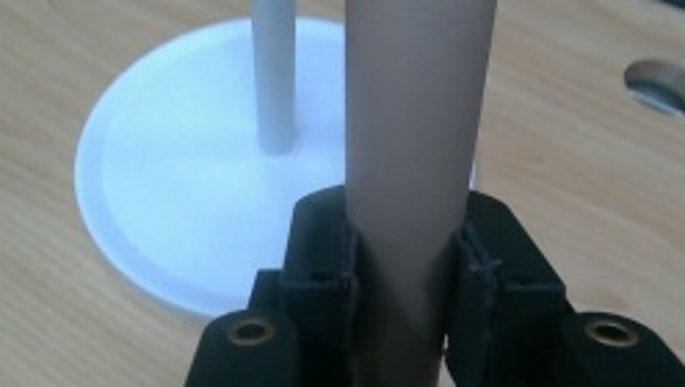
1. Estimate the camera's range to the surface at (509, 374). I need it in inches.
3.1 in
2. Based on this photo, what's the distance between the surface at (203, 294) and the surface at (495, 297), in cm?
21.1 cm
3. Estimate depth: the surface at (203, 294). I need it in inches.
10.5 in
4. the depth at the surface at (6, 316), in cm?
26.7 cm
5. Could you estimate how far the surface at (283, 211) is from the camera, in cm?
29.8 cm
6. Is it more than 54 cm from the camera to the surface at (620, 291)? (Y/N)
N
